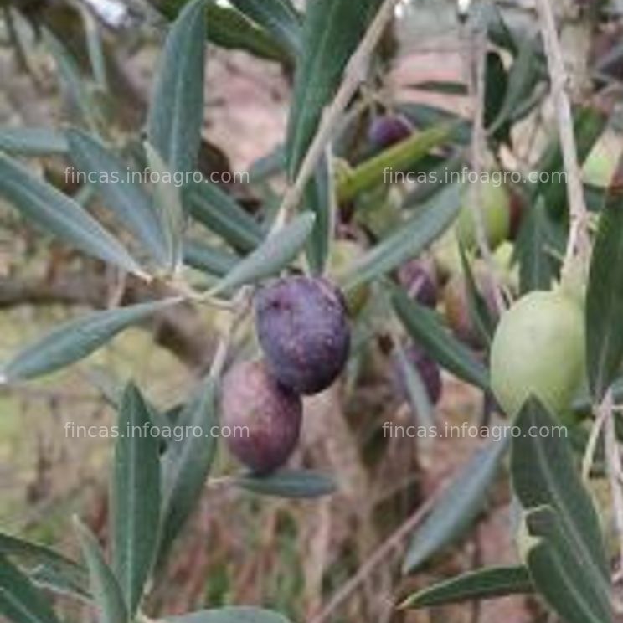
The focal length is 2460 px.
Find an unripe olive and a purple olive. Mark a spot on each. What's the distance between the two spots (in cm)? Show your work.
Unripe olive: at (538, 352), depth: about 42.4 cm
Purple olive: at (303, 332), depth: about 44.5 cm
Gap in the image plane: about 4.2 cm
Depth gap = 44.5 - 42.4 = 2.1 cm
Straight-line distance = sqrt(gap in the image plane^2 + depth gap^2) = sqrt(4.2^2 + 2.1^2) = 4.7 cm
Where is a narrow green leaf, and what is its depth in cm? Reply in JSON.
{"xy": [335, 20], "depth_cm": 45.2}
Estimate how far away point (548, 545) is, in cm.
41.0
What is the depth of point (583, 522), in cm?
42.2
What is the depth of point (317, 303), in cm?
44.7
